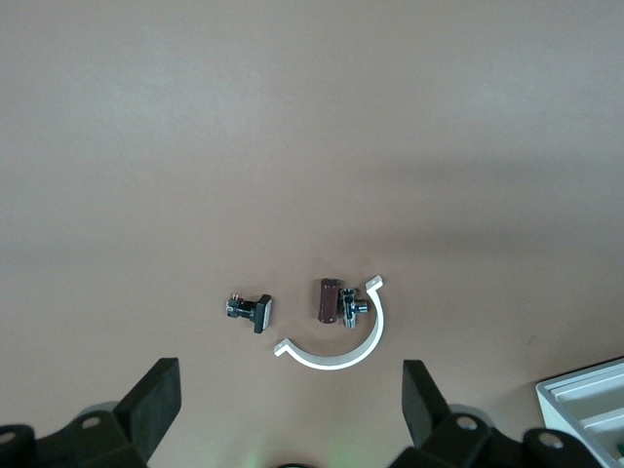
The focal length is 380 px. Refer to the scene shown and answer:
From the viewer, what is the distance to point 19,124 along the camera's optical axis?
1.640ft

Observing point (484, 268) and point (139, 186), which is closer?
point (139, 186)

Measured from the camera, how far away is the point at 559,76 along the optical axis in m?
0.485

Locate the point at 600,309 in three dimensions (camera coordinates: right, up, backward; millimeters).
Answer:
(440, -110, -578)

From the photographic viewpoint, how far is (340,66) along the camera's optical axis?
1.580 feet

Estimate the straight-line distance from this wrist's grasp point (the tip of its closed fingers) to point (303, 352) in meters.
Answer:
0.444

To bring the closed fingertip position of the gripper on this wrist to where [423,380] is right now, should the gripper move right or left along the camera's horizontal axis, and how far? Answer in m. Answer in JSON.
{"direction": "right", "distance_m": 0.048}

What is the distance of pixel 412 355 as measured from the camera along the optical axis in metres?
0.598

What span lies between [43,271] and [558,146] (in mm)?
757

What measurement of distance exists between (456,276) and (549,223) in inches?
5.90

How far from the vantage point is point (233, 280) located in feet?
1.847

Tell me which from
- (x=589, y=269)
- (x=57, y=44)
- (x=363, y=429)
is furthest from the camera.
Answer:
(x=363, y=429)

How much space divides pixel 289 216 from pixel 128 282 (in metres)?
0.263

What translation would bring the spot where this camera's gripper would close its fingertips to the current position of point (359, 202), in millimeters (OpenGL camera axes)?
(72, 112, -366)

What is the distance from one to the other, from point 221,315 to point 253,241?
0.130 metres

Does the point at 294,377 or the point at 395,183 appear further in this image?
the point at 294,377

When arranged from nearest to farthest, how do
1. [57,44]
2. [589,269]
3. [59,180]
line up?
[57,44] → [59,180] → [589,269]

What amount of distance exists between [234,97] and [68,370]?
50.5 cm

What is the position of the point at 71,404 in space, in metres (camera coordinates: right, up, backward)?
(-0.404, -0.276, -0.622)

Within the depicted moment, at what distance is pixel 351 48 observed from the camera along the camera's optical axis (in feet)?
1.559

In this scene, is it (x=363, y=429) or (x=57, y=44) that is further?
(x=363, y=429)

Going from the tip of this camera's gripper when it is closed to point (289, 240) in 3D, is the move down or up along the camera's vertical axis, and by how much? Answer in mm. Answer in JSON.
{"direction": "up", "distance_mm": 59}

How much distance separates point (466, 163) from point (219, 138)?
337mm

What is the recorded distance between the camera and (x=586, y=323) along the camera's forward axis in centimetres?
58.4

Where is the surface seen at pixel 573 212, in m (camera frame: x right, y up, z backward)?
(0.370, 0.037, -0.535)

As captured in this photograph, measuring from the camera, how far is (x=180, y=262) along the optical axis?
555 millimetres

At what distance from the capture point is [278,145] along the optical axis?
1.669 feet
